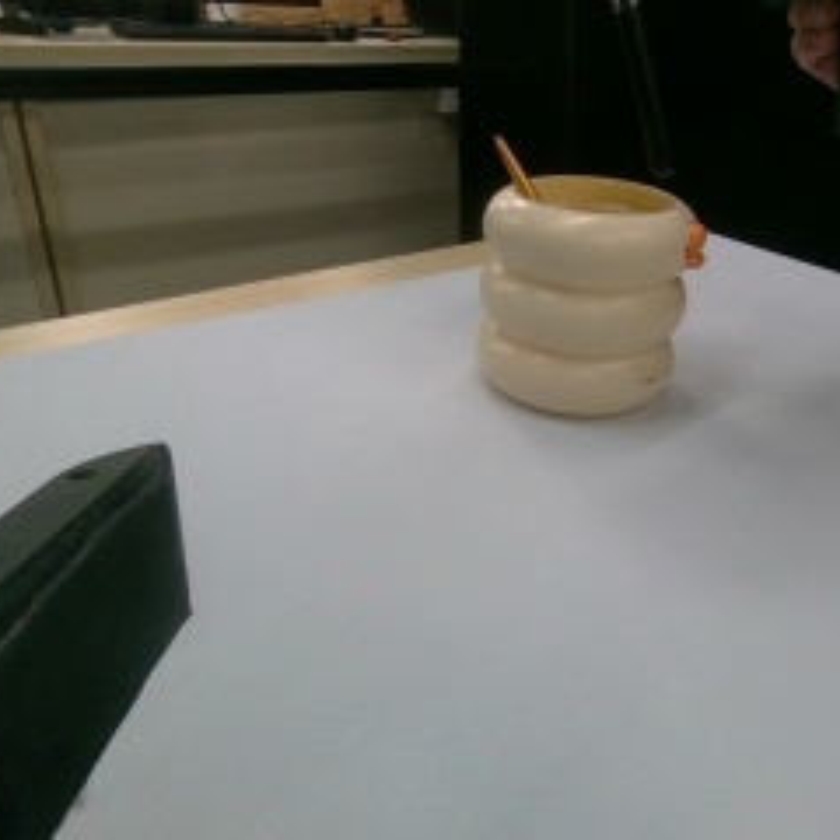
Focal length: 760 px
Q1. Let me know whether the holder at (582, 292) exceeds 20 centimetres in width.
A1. no

